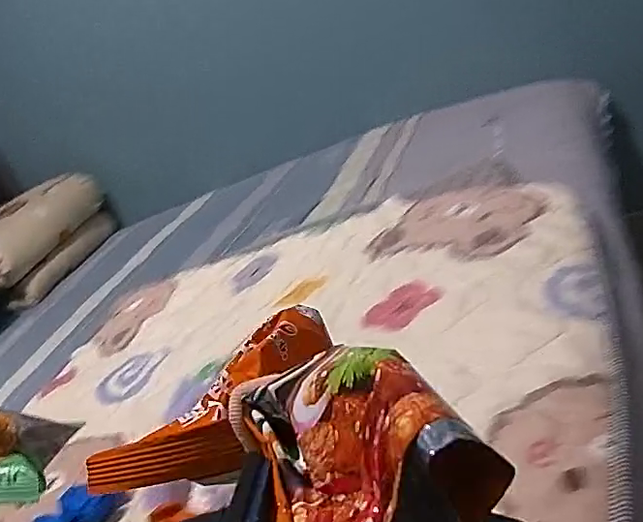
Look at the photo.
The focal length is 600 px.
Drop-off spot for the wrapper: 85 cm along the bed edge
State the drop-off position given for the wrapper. The drop-off position is 85 cm along the bed edge.
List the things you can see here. There are shiny food wrappers, a bed with a striped sheet, a bear-patterned cover, folded or rolled bedding and a blue-green wall.
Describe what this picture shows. Colorful snack-style wrappers, mostly orange and black, sit in front of a bed with a striped grey-blue sheet and a cream cover patterned with bears and flowers, against a blue-green wall.
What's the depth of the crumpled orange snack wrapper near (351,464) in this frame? 0.098 m
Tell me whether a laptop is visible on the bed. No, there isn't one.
